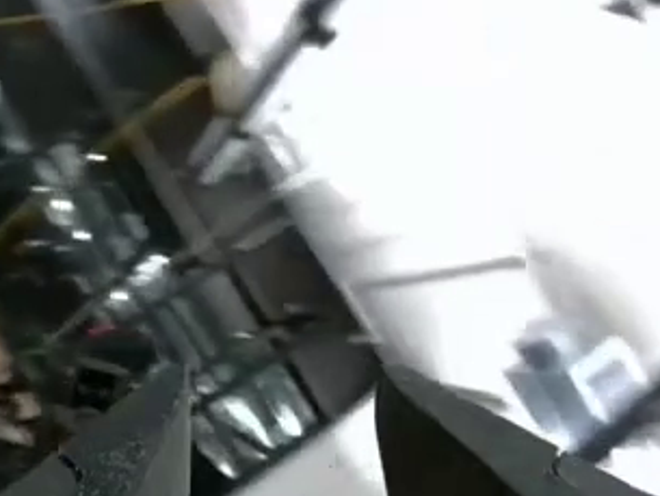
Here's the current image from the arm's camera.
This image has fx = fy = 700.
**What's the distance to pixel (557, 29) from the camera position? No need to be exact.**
It's roughly 241 centimetres from the lens.

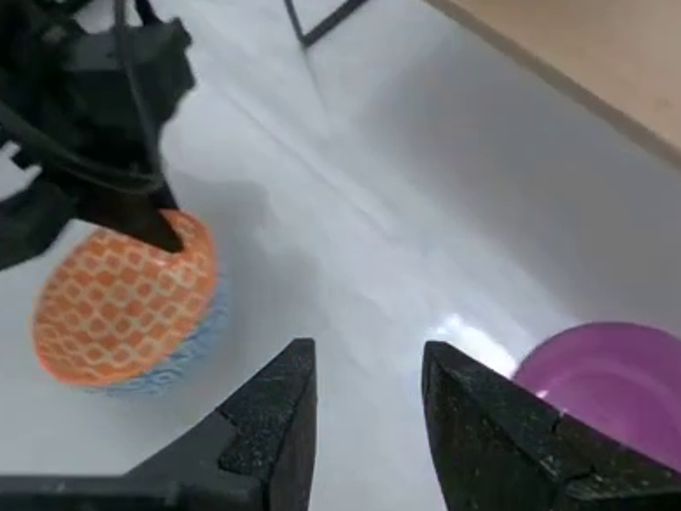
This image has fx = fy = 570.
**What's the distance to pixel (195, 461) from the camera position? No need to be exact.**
It's roughly 6 centimetres from the lens.

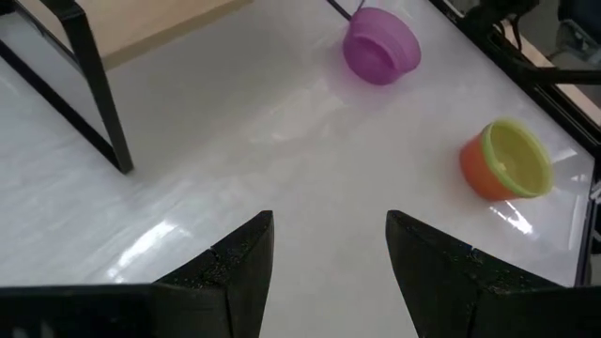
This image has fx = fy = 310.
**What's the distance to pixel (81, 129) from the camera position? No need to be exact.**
It's roughly 28 centimetres from the lens.

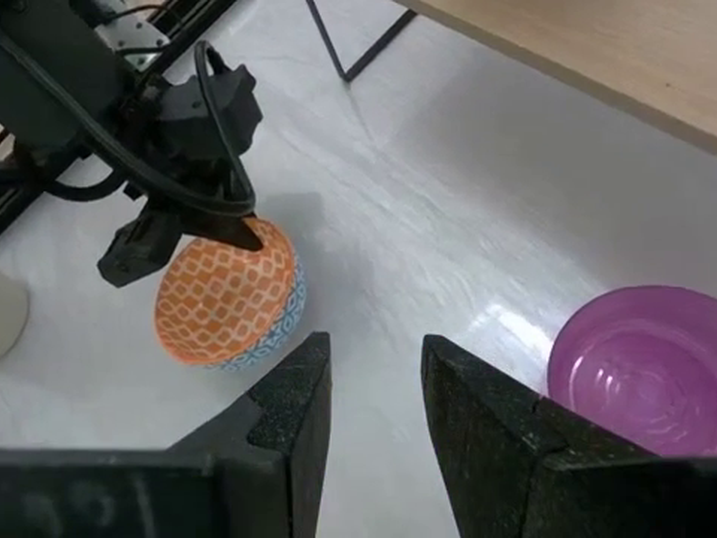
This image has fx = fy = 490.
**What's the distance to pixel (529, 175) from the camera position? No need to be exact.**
It's roughly 38 centimetres from the lens.

